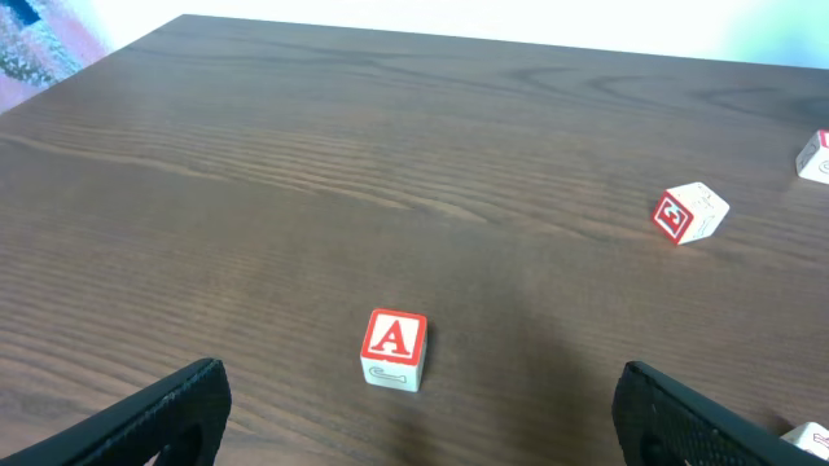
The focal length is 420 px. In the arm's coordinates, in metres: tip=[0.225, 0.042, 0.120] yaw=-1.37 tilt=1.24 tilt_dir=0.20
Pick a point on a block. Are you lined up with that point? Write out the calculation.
Block: pixel (393, 355)
Going straight down, the gripper lands: below the image
Gap right in the image ≈ -0.012 m
Gap up in the image ≈ 0.063 m
Image right, in the arm's axes = (cos(yaw), sin(yaw)) = (cos(-1.37), sin(-1.37)) = (0.199, -0.980)
Image up, in the arm's axes = (-sin(yaw), cos(yaw)) = (0.980, 0.199)
Move = gap right × image right + gap up × image up = -0.012 × (0.199, -0.980) + 0.063 × (0.980, 0.199) = (0.059, 0.024) m
Target = tip + move = (0.225, 0.042) + (0.059, 0.024) = (0.284, 0.066) m
Distance to move = √(0.059² + 0.024²) = 0.064 m
Lined up (within 0.02 m)? 0.064 ≥ 0.02, so no
